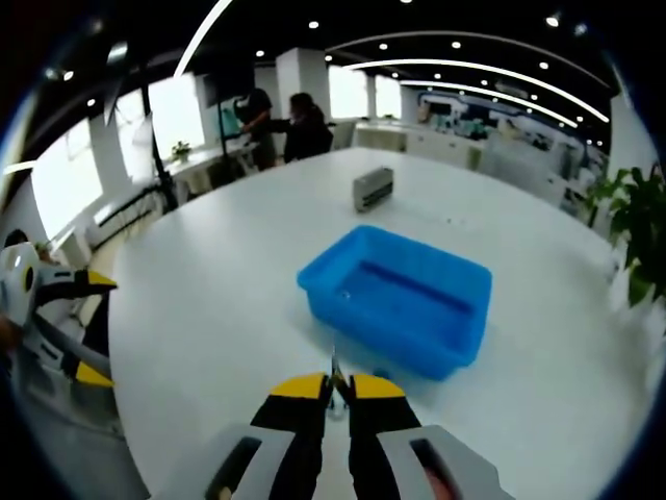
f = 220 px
Depth ordering question: pixel [462, 97] in front of pixel [224, 284] relative to the camera? (Y/N)
N

Depth ordering question: pixel [317, 261] in front of pixel [286, 215] relative to the camera? (Y/N)
Y

Depth ordering question: pixel [469, 299] in front of pixel [266, 151] relative to the camera? (Y/N)
Y

how far away is pixel [469, 110] from the camera in this shot
Give it in mm.
~3586 mm

